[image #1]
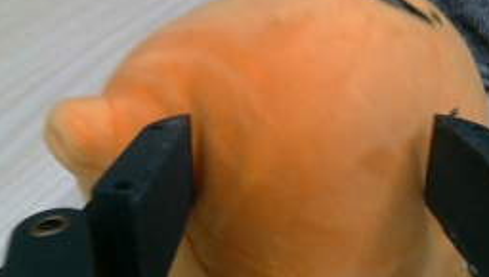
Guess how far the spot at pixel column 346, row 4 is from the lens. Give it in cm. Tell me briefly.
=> About 10.8 cm.
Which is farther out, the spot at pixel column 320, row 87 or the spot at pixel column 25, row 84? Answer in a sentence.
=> That would be the spot at pixel column 25, row 84.
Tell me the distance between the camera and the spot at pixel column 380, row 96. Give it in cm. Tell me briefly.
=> 10.5 cm from the camera.
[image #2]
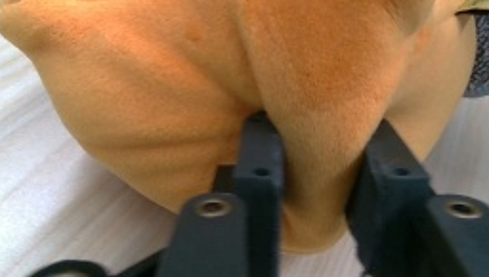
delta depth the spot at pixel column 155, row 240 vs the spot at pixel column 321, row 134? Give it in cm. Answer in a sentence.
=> The gap is 6.5 cm.
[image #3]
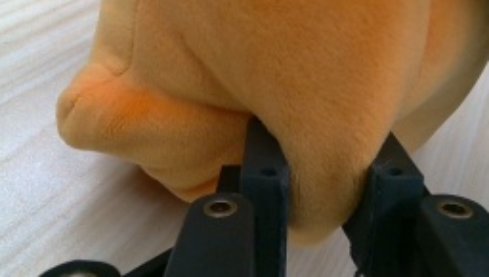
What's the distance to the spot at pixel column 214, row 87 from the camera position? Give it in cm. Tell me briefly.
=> 9.5 cm from the camera.
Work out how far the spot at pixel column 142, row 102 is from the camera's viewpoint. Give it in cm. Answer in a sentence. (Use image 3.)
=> The camera is 9.9 cm from the spot at pixel column 142, row 102.
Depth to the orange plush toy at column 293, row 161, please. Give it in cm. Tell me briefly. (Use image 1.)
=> Looks like 10.5 cm.
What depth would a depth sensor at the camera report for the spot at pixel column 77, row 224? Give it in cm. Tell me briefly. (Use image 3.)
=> 13.5 cm, roughly.
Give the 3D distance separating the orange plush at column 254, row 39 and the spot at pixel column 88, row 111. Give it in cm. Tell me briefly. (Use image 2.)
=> About 4.4 cm, straight-line.
